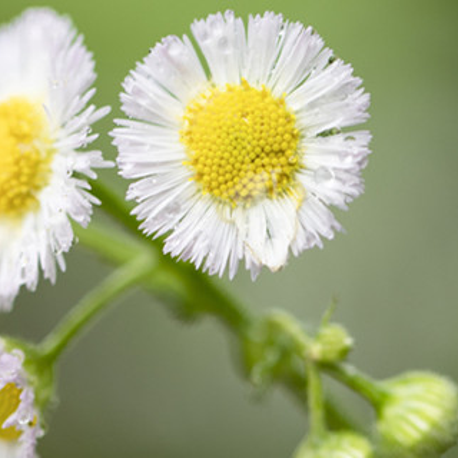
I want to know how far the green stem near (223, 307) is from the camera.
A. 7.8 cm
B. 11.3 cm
B. 11.3 cm
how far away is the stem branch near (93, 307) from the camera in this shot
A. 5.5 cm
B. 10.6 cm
B. 10.6 cm
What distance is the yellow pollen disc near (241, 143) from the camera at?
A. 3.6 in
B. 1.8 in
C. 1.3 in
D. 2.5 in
A. 3.6 in
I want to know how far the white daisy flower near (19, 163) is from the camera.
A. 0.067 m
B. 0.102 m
B. 0.102 m
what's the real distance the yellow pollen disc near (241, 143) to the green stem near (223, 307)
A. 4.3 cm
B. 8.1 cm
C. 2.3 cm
C. 2.3 cm
